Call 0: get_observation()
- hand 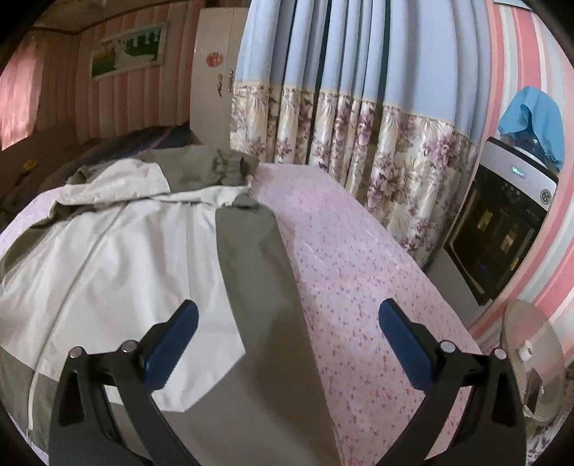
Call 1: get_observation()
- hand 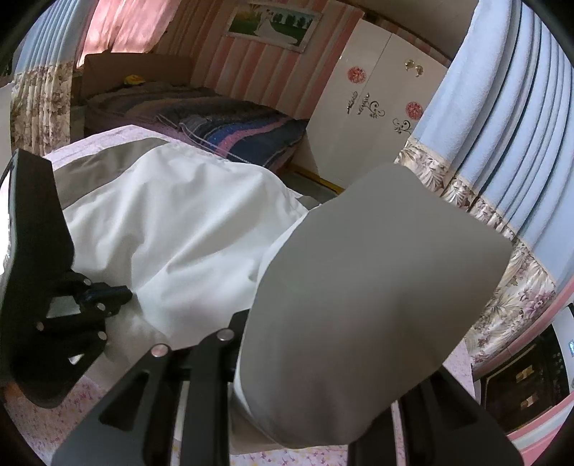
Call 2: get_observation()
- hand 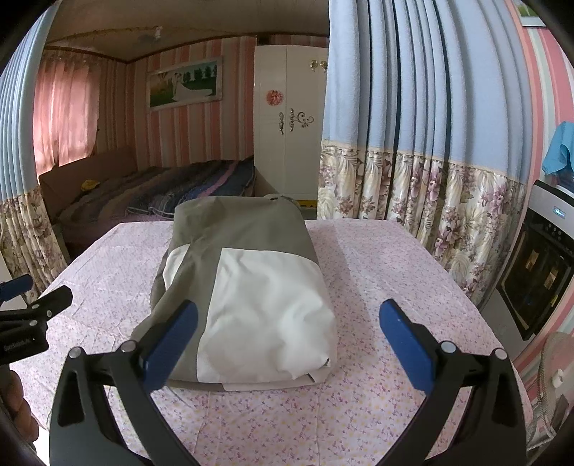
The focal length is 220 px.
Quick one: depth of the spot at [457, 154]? roughly 52.5 centimetres
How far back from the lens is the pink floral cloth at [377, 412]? roughly 17.5 centimetres
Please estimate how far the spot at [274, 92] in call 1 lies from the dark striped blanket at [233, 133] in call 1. roughly 190.1 centimetres
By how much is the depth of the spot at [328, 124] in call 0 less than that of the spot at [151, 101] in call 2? 195.2 centimetres
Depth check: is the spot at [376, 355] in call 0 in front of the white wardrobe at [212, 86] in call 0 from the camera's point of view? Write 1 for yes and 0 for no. 1
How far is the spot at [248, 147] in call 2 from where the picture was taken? roughly 303.2 centimetres
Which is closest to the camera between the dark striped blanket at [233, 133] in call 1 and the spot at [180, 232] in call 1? the spot at [180, 232] in call 1
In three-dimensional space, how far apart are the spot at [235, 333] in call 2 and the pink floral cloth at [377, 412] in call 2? roughly 19.1 centimetres
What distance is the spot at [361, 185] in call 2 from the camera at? roughly 65.5 centimetres
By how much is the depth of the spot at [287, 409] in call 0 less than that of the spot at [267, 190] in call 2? 264.0 centimetres
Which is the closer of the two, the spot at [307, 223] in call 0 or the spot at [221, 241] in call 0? the spot at [221, 241] in call 0
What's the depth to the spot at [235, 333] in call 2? roughly 21.8 centimetres
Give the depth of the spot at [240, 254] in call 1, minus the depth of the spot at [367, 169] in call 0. -42.0 centimetres
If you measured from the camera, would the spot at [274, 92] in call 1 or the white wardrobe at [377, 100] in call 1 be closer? the white wardrobe at [377, 100] in call 1
